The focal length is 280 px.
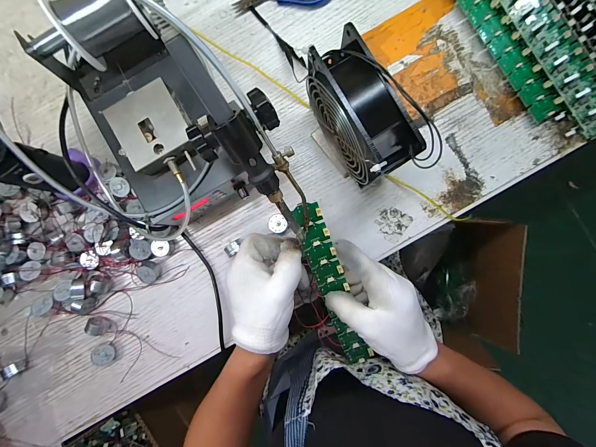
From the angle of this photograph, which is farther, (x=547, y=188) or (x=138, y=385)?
(x=547, y=188)

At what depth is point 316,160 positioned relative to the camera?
1.150 feet

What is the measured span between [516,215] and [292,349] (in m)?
1.115

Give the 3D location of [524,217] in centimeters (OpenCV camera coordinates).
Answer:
(88.8, -2.3, 111.8)

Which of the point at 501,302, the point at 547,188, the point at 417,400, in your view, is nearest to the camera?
the point at 417,400

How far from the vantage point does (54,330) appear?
0.350 metres

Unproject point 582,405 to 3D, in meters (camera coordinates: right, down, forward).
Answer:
(1.061, 0.678, 1.061)

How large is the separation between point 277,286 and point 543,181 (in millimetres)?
1221

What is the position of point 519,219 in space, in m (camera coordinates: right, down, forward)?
(0.881, -0.017, 1.134)

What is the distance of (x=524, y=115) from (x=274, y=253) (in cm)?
33.4

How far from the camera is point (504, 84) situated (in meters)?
0.338

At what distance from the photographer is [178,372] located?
1.146 ft

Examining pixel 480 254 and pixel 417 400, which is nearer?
pixel 417 400

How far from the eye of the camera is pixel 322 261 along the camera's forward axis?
29.1 cm

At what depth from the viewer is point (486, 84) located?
0.342 m

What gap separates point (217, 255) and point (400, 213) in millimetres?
229

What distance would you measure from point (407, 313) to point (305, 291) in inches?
4.43

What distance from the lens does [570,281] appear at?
104.1 cm

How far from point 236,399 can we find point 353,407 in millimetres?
182

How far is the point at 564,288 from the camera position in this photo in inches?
41.04

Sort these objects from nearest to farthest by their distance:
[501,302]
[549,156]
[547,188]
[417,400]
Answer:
[417,400] → [549,156] → [501,302] → [547,188]

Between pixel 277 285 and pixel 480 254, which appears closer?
pixel 277 285

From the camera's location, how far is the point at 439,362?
0.974ft
